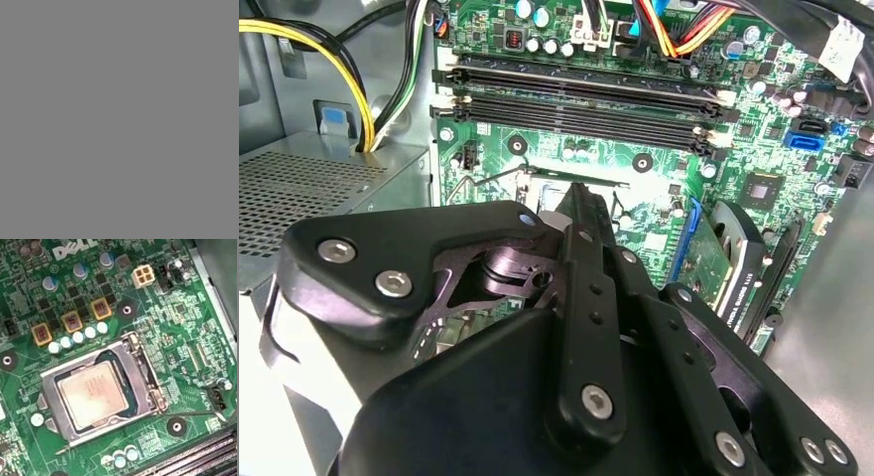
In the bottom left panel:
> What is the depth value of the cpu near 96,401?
241 mm
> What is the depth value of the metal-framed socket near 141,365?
243 mm
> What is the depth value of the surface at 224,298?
257 mm
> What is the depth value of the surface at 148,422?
251 mm
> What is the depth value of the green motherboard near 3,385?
242 mm
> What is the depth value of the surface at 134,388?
244 mm
